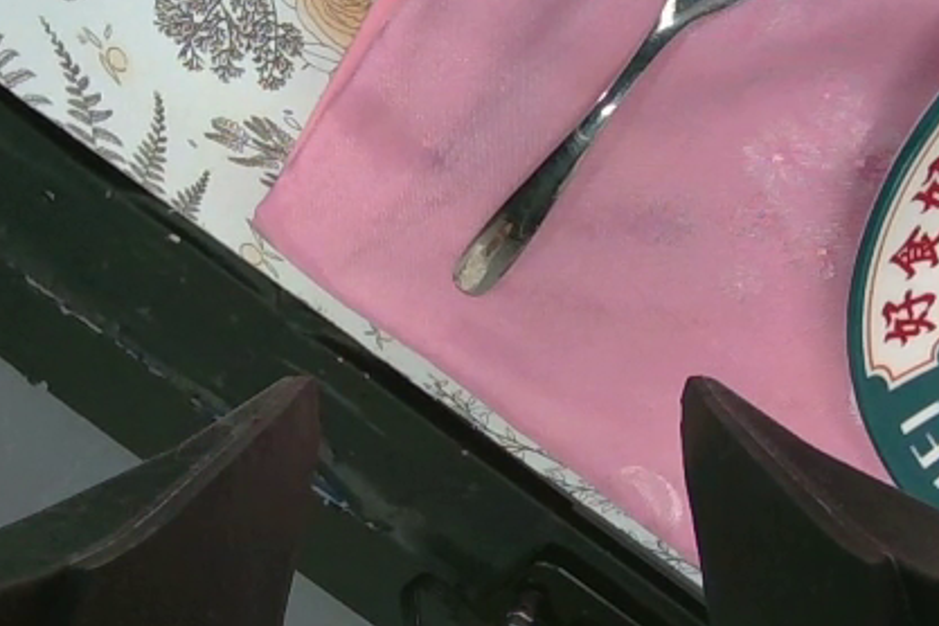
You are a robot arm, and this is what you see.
The napkin seen at (x=696, y=248) lies to the gripper's right.
In the gripper's forward direction, the gap from the tips to the napkin seen at (x=696, y=248) measures 78 millimeters.
